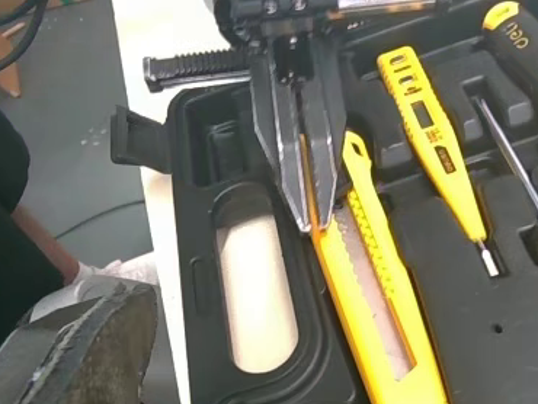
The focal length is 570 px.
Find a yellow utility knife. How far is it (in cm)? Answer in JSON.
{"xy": [365, 272], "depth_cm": 21.3}
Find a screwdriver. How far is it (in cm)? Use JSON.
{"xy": [521, 42], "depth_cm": 24.2}
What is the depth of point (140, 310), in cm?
9.3
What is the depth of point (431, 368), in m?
0.186
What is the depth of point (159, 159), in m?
0.251
